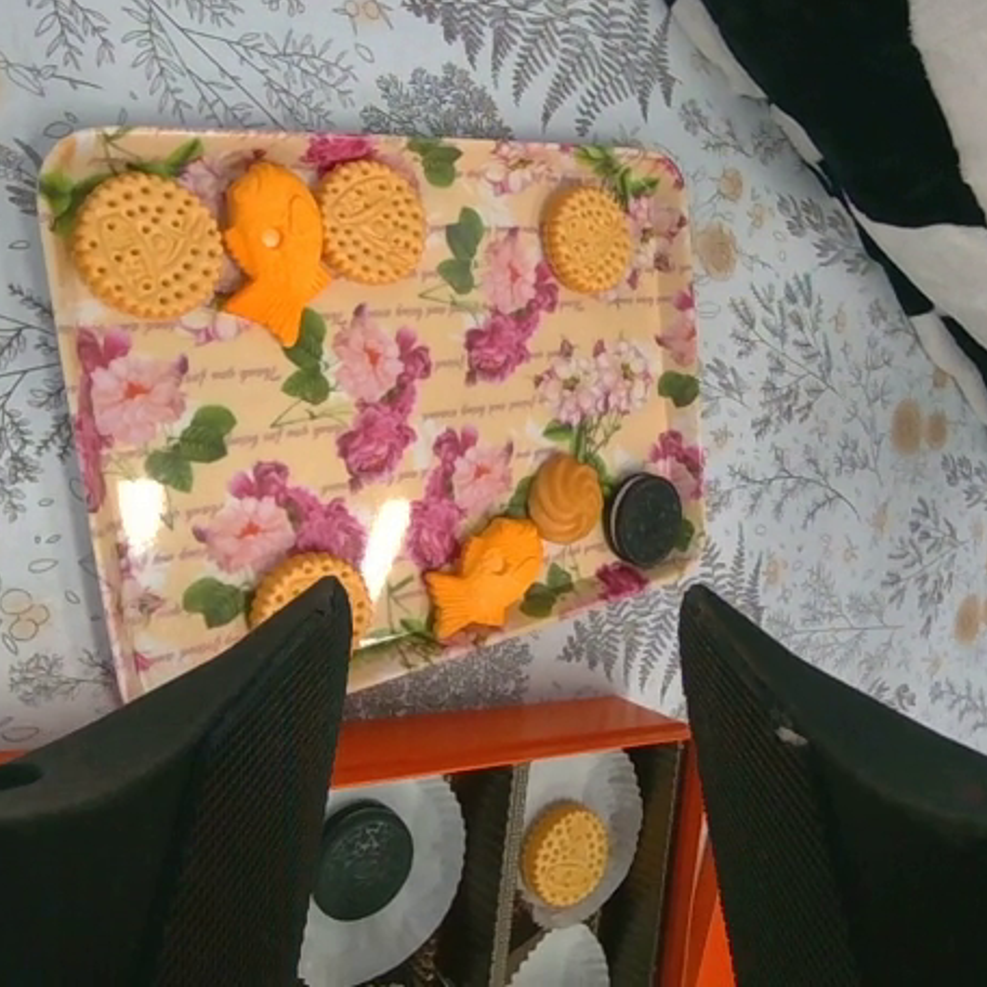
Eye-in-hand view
Would shifting the white paper cup at column 356, row 949 to the right be the way to align it with the stationary gripper? Answer: Yes
To get to the tan cookie at column 146, row 234 in this view, which way must the white paper cup at column 356, row 949 slide, left or right? Answer: Left
In the image, should the tan cookie at column 146, row 234 move up or down to reach the white paper cup at column 356, row 949? Answer: Down
